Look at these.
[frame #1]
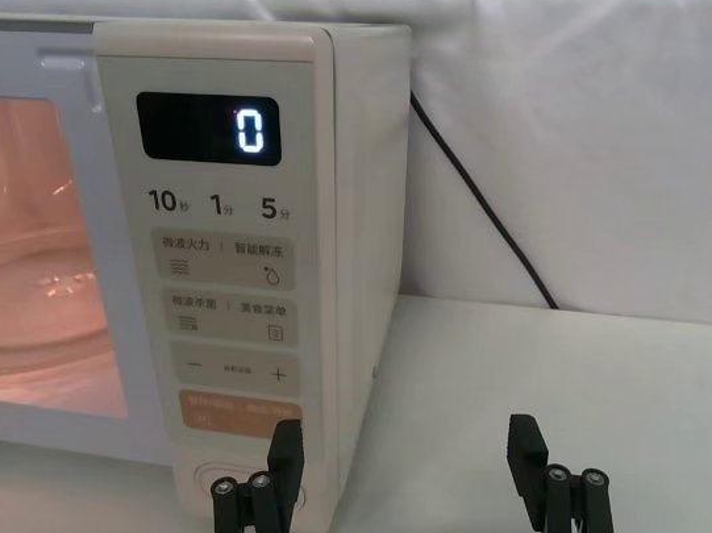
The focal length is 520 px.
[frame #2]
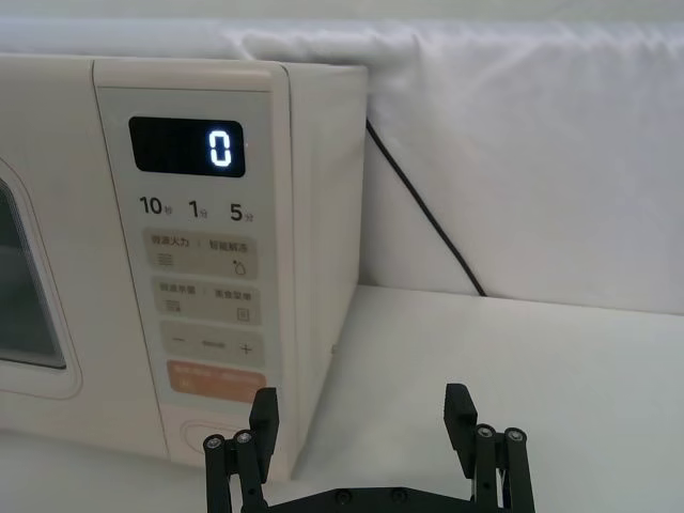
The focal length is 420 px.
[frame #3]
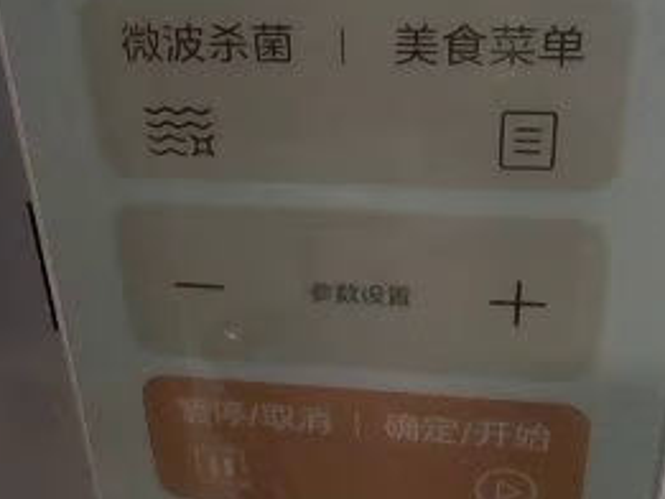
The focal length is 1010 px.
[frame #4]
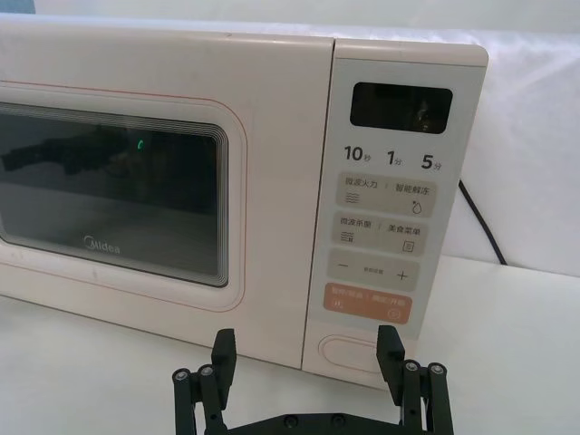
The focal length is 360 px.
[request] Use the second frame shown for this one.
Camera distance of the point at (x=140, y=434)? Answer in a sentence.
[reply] The depth of the point at (x=140, y=434) is 25.8 cm.
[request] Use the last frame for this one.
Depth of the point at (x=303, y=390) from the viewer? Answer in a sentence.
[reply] In camera coordinates, the point at (x=303, y=390) has a depth of 28.2 cm.
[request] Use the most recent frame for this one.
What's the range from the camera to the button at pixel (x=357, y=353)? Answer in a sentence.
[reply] The range from the camera to the button at pixel (x=357, y=353) is 25.4 cm.
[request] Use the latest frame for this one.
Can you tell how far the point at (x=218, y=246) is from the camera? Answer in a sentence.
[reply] The point at (x=218, y=246) appears at a camera distance of 25.9 cm.
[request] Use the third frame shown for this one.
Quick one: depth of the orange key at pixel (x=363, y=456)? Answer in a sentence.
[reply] The distance from the camera to the orange key at pixel (x=363, y=456) comes out to 13.3 cm.
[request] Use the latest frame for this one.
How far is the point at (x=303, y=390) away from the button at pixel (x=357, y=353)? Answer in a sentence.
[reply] The button at pixel (x=357, y=353) lies at a distance from the point at (x=303, y=390) of about 6.1 cm.
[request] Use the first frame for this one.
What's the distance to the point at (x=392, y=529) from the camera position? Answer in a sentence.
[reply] The point at (x=392, y=529) has a depth from the camera of 28.6 cm.
